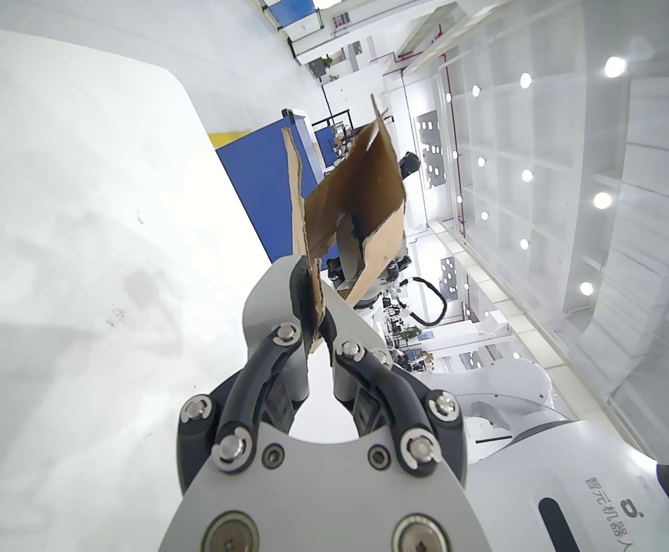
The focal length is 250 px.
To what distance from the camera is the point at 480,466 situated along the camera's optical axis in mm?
361

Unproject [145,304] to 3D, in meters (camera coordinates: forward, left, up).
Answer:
(0.306, 0.227, -0.027)

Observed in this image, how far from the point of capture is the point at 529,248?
5005 mm

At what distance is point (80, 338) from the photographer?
0.23 m

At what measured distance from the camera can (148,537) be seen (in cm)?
23.0

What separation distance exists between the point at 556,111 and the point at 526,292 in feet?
11.75

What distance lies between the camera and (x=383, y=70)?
6.47 m

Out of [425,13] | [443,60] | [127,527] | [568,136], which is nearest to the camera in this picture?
[127,527]

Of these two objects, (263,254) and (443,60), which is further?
(443,60)

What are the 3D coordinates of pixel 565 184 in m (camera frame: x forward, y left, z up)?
(3.779, -3.860, 1.581)

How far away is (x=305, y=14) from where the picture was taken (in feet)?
14.50

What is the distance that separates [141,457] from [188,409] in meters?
0.28

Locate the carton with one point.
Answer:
(360,193)

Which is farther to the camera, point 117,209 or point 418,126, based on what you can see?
point 418,126

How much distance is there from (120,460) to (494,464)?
47.8 cm

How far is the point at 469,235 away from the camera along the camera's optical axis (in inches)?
274.33

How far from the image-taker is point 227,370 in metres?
0.42

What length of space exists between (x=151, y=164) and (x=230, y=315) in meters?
0.28
